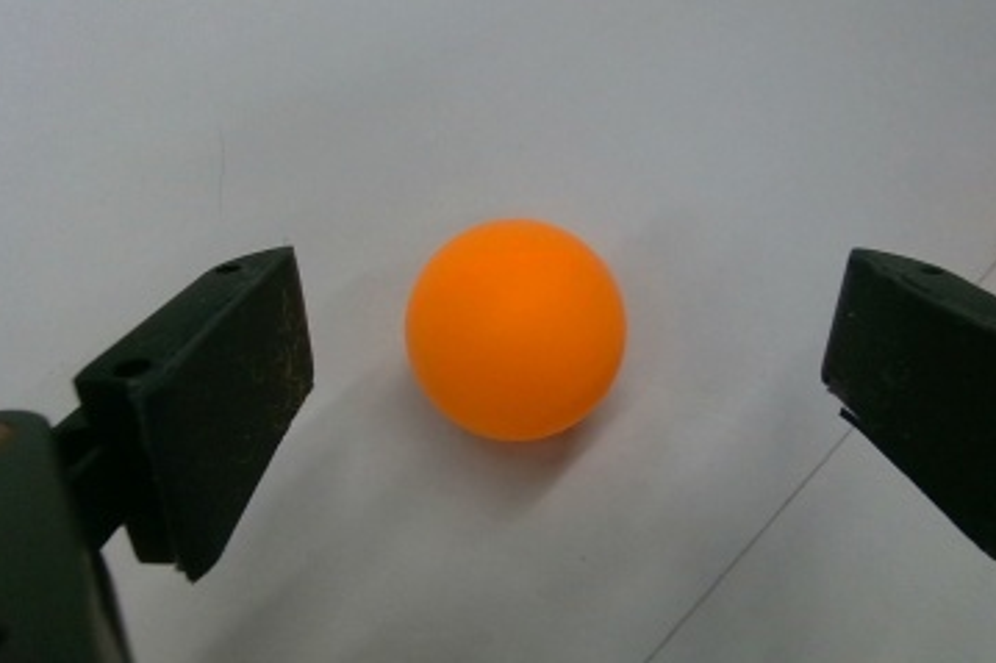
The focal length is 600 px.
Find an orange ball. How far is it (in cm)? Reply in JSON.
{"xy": [514, 306], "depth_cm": 9.7}
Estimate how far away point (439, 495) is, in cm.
11.9
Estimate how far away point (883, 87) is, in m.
0.171
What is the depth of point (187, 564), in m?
0.067
